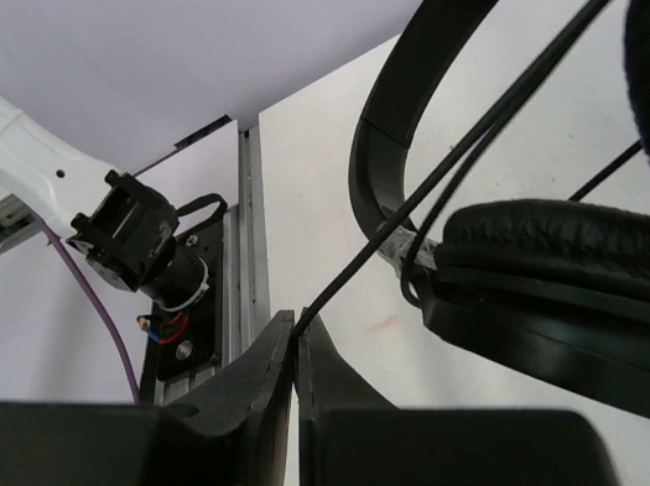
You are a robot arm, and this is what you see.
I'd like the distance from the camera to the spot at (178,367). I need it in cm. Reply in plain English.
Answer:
The camera sees the spot at (178,367) at a depth of 45.0 centimeters.
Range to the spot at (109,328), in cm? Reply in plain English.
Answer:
Relative to the camera, the spot at (109,328) sits at a depth of 43.3 centimeters.
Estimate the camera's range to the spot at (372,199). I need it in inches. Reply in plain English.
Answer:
In this image, the depth of the spot at (372,199) is roughly 6.7 inches.
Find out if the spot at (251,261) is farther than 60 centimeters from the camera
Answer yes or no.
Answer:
No
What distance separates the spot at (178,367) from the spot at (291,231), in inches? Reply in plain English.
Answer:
The distance separating the spot at (178,367) and the spot at (291,231) is roughly 6.9 inches.
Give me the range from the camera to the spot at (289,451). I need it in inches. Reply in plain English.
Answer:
The depth of the spot at (289,451) is 1.7 inches.
